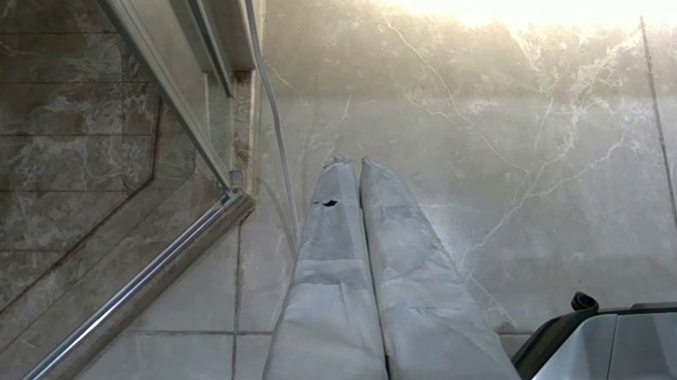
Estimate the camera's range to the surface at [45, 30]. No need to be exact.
About 0.68 metres

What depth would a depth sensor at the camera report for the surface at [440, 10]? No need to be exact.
About 0.71 metres

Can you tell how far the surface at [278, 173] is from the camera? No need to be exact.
About 0.66 metres

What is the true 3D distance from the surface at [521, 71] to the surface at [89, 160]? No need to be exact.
About 0.57 metres

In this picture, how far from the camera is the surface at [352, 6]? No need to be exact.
About 0.72 metres

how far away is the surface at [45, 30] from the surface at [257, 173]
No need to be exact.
About 0.35 metres

